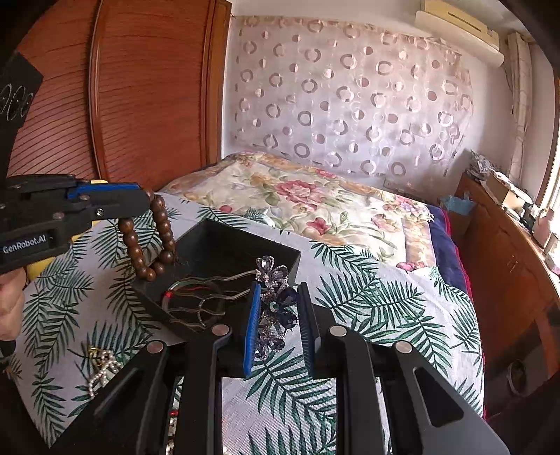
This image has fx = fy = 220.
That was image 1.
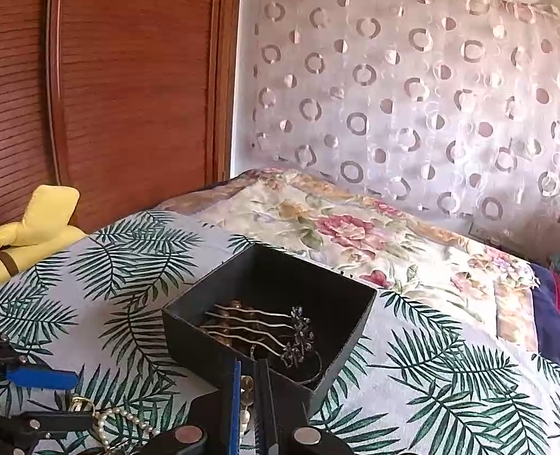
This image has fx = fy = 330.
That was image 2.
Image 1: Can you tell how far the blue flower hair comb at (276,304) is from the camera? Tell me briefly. About 12.1 cm from the camera.
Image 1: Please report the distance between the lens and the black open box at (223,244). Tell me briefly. Somewhere near 26.0 cm.
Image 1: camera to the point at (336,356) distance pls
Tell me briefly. Depth: 6.9 cm.
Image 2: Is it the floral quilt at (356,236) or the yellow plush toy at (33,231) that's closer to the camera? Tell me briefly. Should be the yellow plush toy.
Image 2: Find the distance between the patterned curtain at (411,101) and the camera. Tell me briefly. 181.6 cm.
